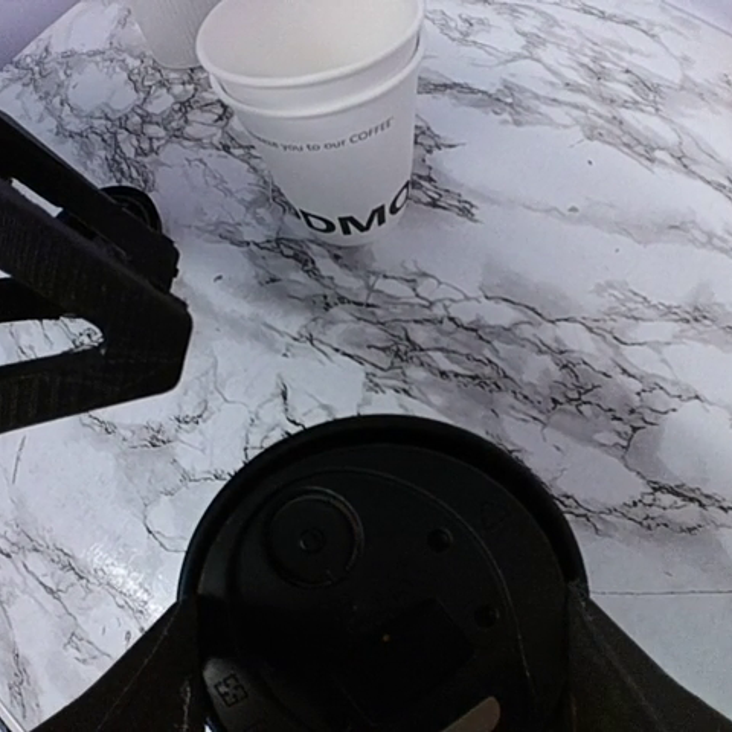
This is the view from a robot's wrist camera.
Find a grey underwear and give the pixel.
I don't see a grey underwear.
